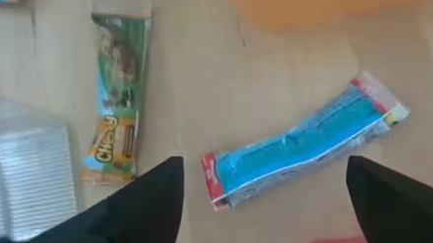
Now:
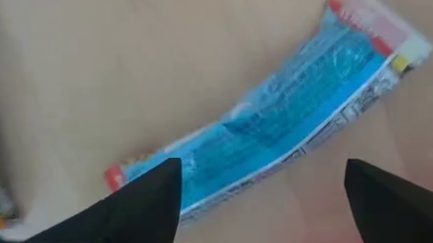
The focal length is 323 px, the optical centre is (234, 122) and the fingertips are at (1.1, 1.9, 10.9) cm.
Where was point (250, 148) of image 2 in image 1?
[298, 149]
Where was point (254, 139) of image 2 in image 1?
[301, 144]
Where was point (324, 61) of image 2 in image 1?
[346, 110]
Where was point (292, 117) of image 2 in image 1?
[324, 135]
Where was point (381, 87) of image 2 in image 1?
[379, 130]
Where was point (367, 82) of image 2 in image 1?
[370, 125]
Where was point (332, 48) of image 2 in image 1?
[351, 103]
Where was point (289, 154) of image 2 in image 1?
[320, 156]
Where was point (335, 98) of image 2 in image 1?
[350, 129]
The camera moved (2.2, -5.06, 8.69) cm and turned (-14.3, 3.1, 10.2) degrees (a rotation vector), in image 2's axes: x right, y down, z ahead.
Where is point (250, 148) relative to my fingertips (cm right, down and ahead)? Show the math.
Match in image 1: (298, 149)
Lens distortion: small
Without the rotation = (298, 149) rotated by (14.3, -3.1, -10.2) degrees = (277, 58)
Disparity in y = 58 − 148 = -90 px
Pixels from centre = 58 − 122 = -64 px
Depth = (focal length × move down − pixels from centre × move ahead) ÷ disparity = (323 × (-5.06) − (-64) × 8.69) ÷ (-90) = (-1634.38 − (-556.16)) ÷ (-90) = -1078.22 ÷ (-90) = 12.0 cm
Right of the camera = (x − centre x) × depth ÷ focal length = (250 − 234) × 12.0 ÷ 323 = 0.6 cm
Down from the camera = (y − centre y) × depth ÷ focal length = (148 − 122) × 12.0 ÷ 323 = 1.0 cm
From the fingertips = (right, down, depth) − fingertips = (0.6, 1.0, 12.0) − (1.1, 1.9, 10.9) = (-0.5, -0.9, 1.1) cm
Between the fingers? maybe
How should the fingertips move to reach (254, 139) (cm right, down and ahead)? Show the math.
Match in image 1: (301, 144)
Lens distortion: small
Without the rotation = (301, 144) rotated by (14.3, -3.1, -10.2) degrees = (280, 52)
Disparity in y = 52 − 139 = -87 px
Pixels from centre = 52 − 122 = -70 px
Depth = (focal length × move down − pixels from centre × move ahead) ÷ disparity = (323 × (-5.06) − (-70) × 8.69) ÷ (-87) = (-1634.38 − (-608.3)) ÷ (-87) = -1026.08 ÷ (-87) = 11.8 cm
Right of the camera = (x − centre x) × depth ÷ focal length = (254 − 234) × 11.8 ÷ 323 = 0.7 cm
Down from the camera = (y − centre y) × depth ÷ focal length = (139 − 122) × 11.8 ÷ 323 = 0.6 cm
From the fingertips = (right, down, depth) − fingertips = (0.7, 0.6, 11.8) − (1.1, 1.9, 10.9) = (-0.4, -1.3, 0.9) cm
Between the fingers? maybe
